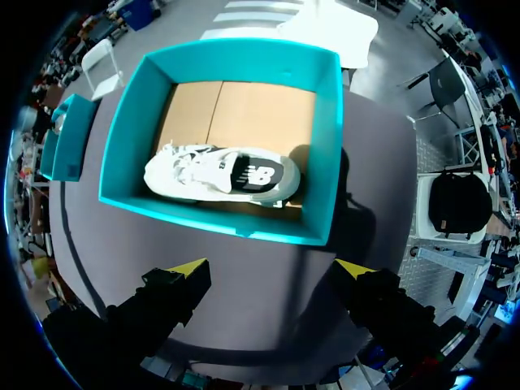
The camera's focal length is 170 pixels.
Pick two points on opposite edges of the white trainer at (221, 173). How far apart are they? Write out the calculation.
Physical size ~ 7.5 cm
Opposite edges: (220, 202), (223, 148)
Size in the image = sqrt((223 - 220)**2 + (202 - 148)**2) = 54 px
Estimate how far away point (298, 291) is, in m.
0.337
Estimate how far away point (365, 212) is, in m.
0.336
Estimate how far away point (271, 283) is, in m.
0.334
